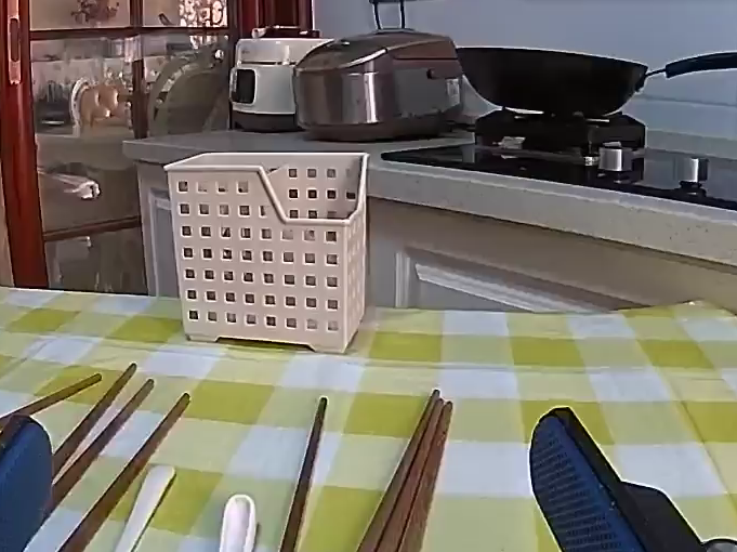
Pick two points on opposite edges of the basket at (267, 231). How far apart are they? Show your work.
Physical size ≈ 16.2 cm
Edge pixels: (266, 154), (266, 340)
Size in pixels = 340 - 154 = 186 px
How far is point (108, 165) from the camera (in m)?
1.693
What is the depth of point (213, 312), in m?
0.546
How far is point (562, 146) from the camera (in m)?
0.908
